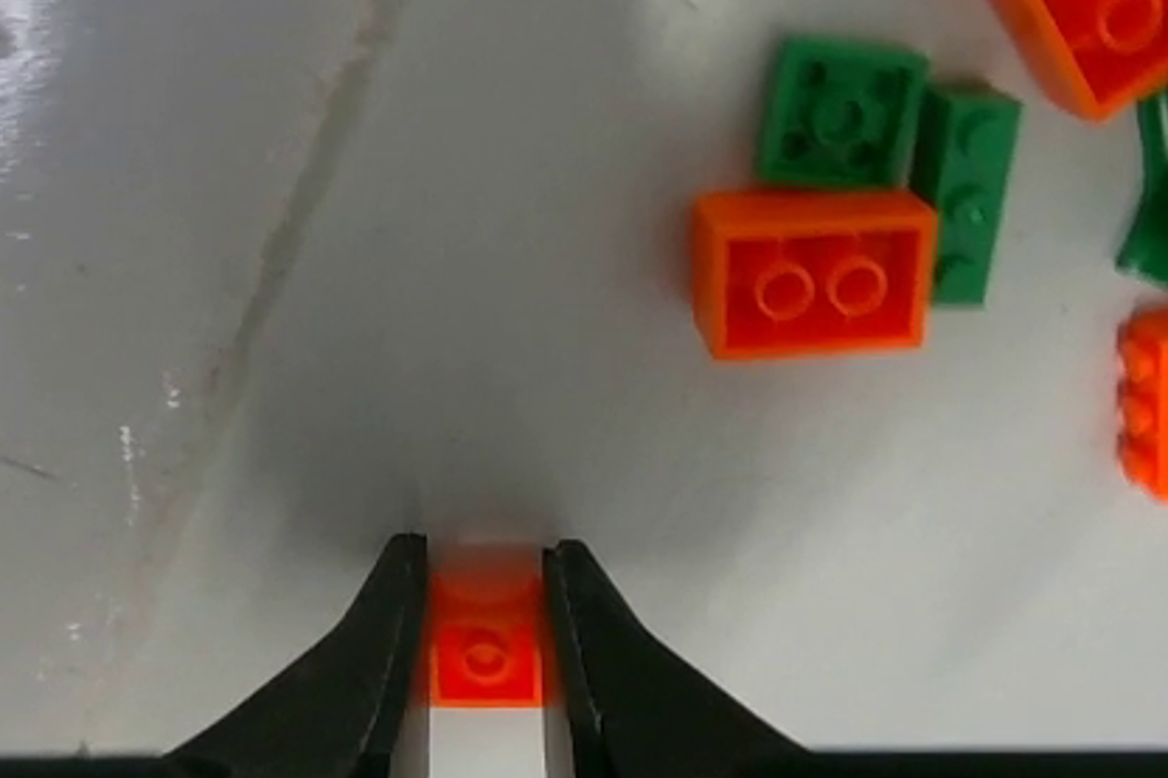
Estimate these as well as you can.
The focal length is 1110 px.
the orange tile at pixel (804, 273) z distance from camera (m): 0.119
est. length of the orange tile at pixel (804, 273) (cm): 2.5
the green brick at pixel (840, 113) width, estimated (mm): 17
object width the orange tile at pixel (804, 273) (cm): 1.8
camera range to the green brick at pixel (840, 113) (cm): 12.3
